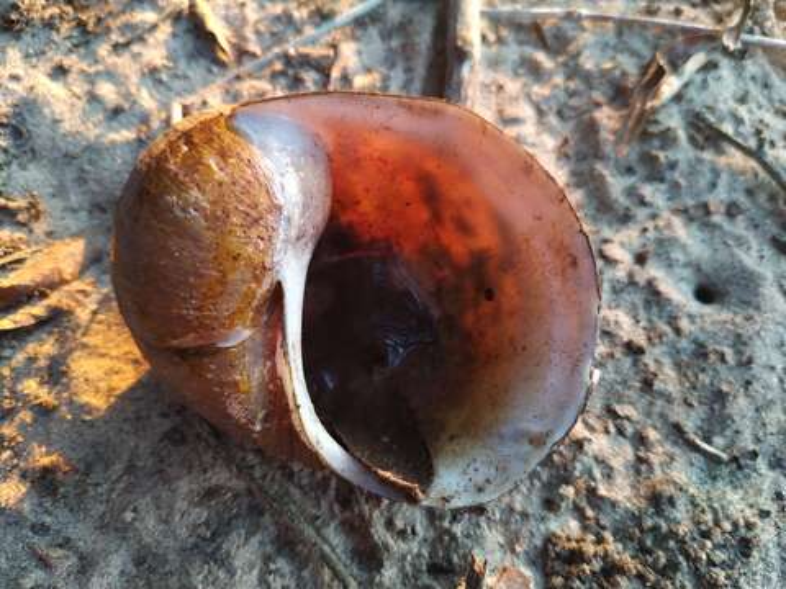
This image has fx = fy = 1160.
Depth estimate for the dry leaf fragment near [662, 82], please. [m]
around 0.132 meters
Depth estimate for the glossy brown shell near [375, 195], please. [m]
around 0.112 meters
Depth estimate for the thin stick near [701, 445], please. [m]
around 0.111 meters
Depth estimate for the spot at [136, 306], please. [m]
around 0.093 meters
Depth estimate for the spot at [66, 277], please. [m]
around 0.113 meters
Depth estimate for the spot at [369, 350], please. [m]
around 0.113 meters
